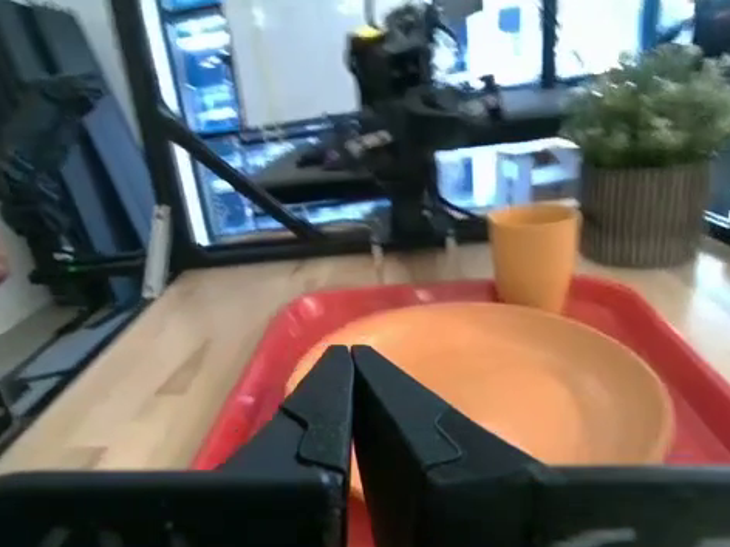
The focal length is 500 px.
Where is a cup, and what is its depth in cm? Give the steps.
Position in the image: (532, 229)
Endpoints: (493, 250), (576, 260)
Span in the image = √((576 − 493)² + (260 − 250)²) = 84 px
Physical span ≈ 7.4 cm
Depth = focal length × physical span ÷ span in the image = 500 × 7.4 ÷ 84 = 44.0 cm
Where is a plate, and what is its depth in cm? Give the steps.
Position in the image: (542, 379)
Endpoints: (337, 331), (674, 422)
Span in the image = √((674 − 337)² + (422 − 331)²) = 349 px
Physical span ≈ 24.6 cm
Depth = focal length × physical span ÷ span in the image = 500 × 24.6 ÷ 349 = 35.2 cm
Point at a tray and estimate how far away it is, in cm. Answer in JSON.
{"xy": [724, 434], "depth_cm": 30.8}
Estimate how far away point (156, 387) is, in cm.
47.6
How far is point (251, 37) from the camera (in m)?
3.097
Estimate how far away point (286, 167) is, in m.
1.158
